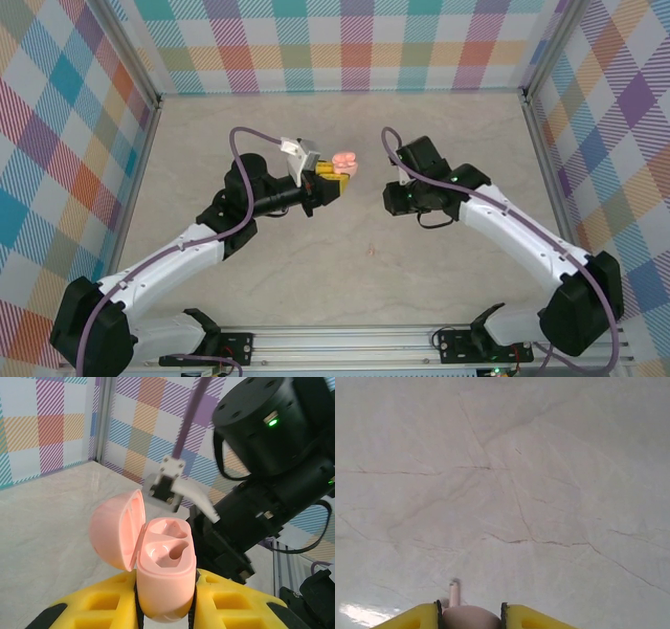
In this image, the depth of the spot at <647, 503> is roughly twenty-four centimetres.
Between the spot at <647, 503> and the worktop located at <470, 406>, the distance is thirteen centimetres.
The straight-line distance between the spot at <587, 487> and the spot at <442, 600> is thirteen centimetres.
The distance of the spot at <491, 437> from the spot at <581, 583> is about eleven centimetres.
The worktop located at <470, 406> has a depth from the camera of twenty-five centimetres.
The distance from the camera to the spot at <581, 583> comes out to twenty-four centimetres.
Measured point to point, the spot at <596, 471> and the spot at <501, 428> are seven centimetres apart.
